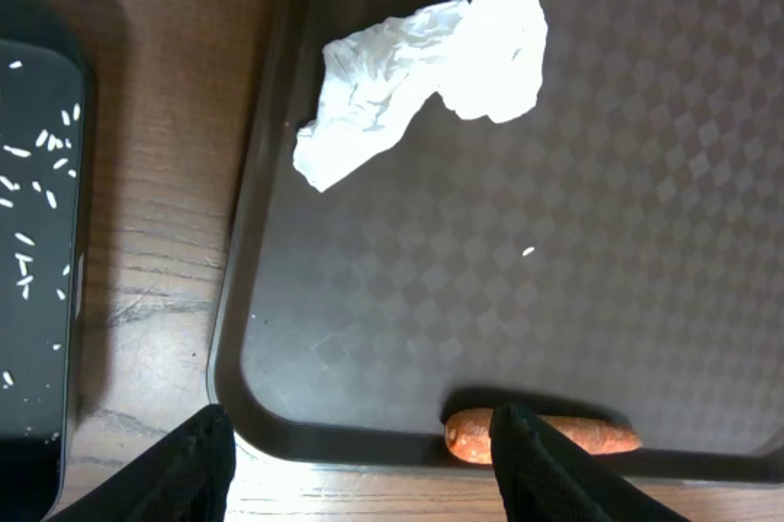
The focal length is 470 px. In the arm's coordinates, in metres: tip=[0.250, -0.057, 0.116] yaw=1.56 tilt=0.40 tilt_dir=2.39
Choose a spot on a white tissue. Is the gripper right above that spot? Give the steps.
White tissue: at (460, 51)
Going straight down, the gripper lands at: (281, 291)
Offset right in the image ≈ 0.064 m
Offset up in the image ≈ 0.099 m
Image right, in the arm's axes = (cos(yaw), sin(yaw)) = (cos(1.56), sin(1.56)) = (0.011, 1.000)
Image up, in the arm's axes = (-sin(yaw), cos(yaw)) = (-1.000, 0.011)
Move = offset right * image right + offset up * image up = 0.064 * (0.011, 1.000) + 0.099 * (-1.000, 0.011) = (-0.098, 0.065) m
Target = tip + move = (0.250, -0.057) + (-0.098, 0.065) = (0.152, 0.008) m
Length of the move = sqrt((-0.098)^2 + 0.065^2) = 0.118 m
Lined up (within 0.02 m)? 0.118 >= 0.02, so no
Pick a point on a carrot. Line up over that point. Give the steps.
Carrot: at (598, 437)
Going straight down, the gripper lands at: (281, 291)
Offset right in the image ≈ 0.169 m
Offset up in the image ≈ -0.087 m
Image right, in the arm's axes = (cos(yaw), sin(yaw)) = (cos(1.56), sin(1.56)) = (0.011, 1.000)
Image up, in the arm's axes = (-sin(yaw), cos(yaw)) = (-1.000, 0.011)
Move = offset right * image right + offset up * image up = 0.169 * (0.011, 1.000) + (-0.087) * (-1.000, 0.011) = (0.089, 0.168) m
Target = tip + move = (0.250, -0.057) + (0.089, 0.168) = (0.339, 0.111) m
Length of the move = sqrt(0.089^2 + 0.168^2) = 0.190 m
Already lined up (within 0.02 m)? 0.190 >= 0.02, so no
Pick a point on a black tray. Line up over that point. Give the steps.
Black tray: at (395, 324)
Going straight down, the gripper lands at: (281, 291)
Offset right in the image ≈ 0.054 m
Offset up in the image ≈ -0.019 m
Image right, in the arm's axes = (cos(yaw), sin(yaw)) = (cos(1.56), sin(1.56)) = (0.011, 1.000)
Image up, in the arm's axes = (-sin(yaw), cos(yaw)) = (-1.000, 0.011)
Move = offset right * image right + offset up * image up = 0.054 * (0.011, 1.000) + (-0.019) * (-1.000, 0.011) = (0.020, 0.054) m
Target = tip + move = (0.250, -0.057) + (0.020, 0.054) = (0.270, -0.003) m
Length of the move = sqrt(0.020^2 + 0.054^2) = 0.058 m
Already lined up (within 0.02 m)? 0.058 >= 0.02, so no
